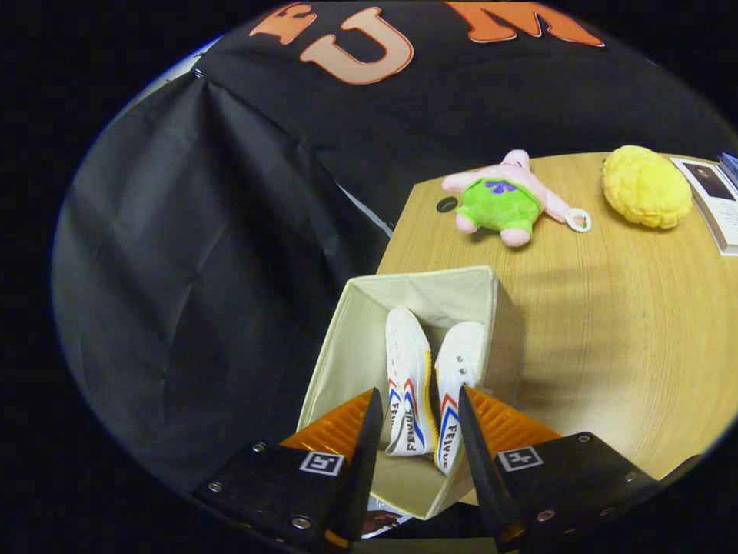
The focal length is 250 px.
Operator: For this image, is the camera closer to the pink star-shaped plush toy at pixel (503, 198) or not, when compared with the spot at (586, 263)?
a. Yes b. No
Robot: b.
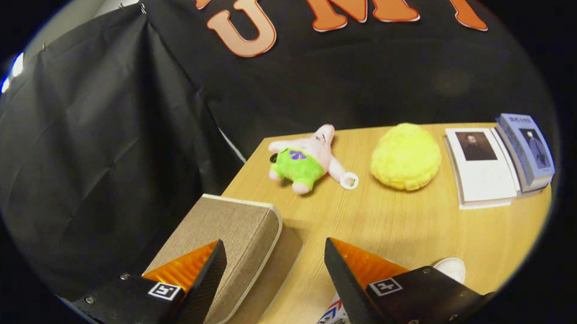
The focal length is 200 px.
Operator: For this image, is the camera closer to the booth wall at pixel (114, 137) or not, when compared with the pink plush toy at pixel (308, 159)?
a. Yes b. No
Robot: b.
